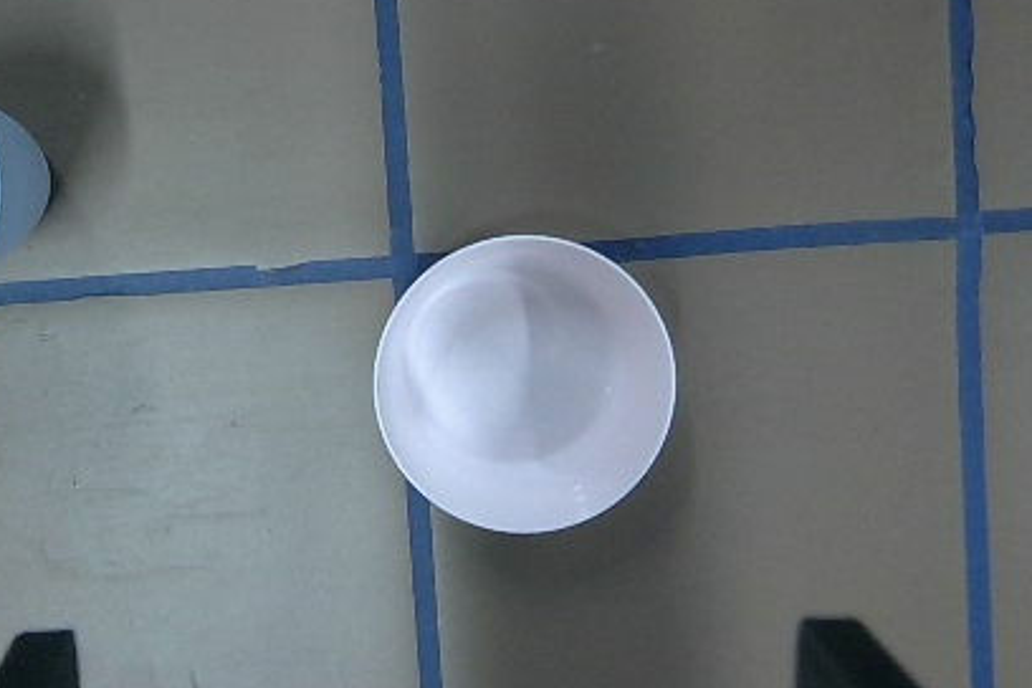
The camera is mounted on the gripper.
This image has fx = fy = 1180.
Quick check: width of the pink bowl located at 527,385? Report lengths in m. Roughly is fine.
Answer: 0.12m
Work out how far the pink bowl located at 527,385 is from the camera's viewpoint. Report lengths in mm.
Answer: 512mm
